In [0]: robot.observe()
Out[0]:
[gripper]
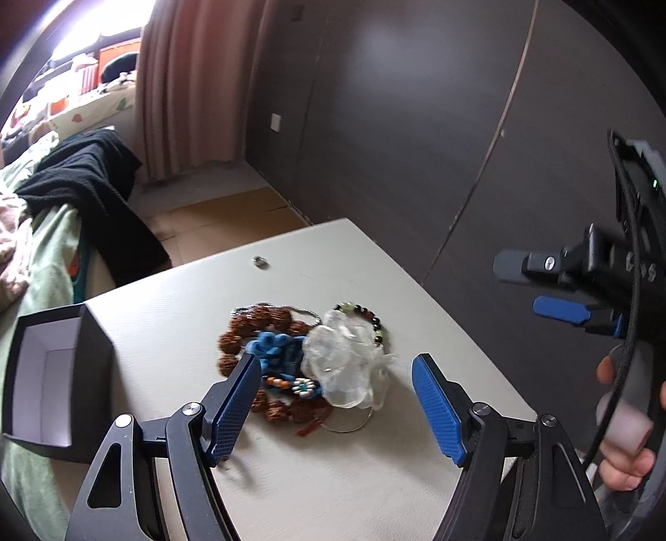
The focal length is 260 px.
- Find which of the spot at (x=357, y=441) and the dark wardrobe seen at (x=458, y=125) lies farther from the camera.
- the dark wardrobe seen at (x=458, y=125)
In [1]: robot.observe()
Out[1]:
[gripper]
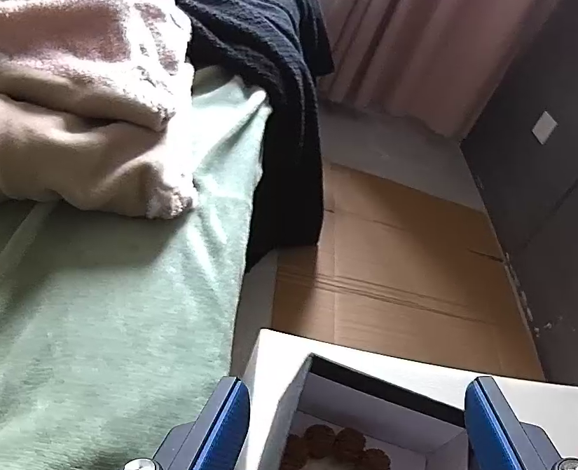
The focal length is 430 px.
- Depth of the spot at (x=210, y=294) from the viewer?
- 11.4 inches
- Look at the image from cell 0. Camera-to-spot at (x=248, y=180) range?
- 51.6 inches
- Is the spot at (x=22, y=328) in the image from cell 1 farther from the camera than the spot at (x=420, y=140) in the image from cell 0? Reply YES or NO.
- NO
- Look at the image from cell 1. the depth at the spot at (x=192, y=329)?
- 10.3 inches
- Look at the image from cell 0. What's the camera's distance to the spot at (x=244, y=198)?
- 46.1 inches
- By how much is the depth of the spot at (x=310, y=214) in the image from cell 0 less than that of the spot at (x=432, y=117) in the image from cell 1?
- 18.5 inches
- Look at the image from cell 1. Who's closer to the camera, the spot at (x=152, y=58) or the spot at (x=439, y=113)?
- the spot at (x=152, y=58)
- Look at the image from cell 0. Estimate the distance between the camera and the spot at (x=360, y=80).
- 23.7 inches
